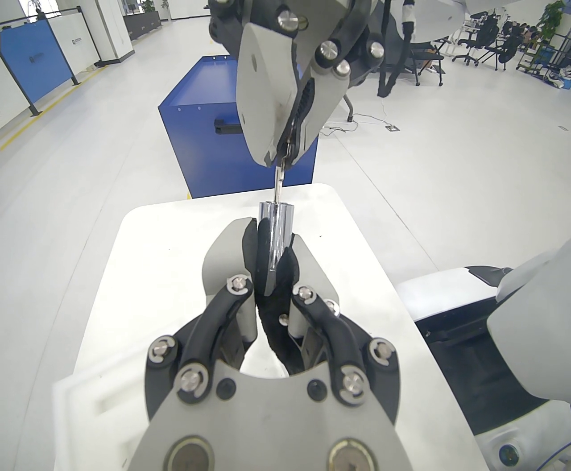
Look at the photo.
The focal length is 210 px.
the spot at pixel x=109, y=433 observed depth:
0.263 m
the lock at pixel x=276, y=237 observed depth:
0.112 m
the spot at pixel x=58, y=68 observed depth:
3.086 m
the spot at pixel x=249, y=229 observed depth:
0.115 m
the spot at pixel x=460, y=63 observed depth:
4.328 m
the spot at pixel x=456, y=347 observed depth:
0.626 m
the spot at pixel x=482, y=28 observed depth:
3.936 m
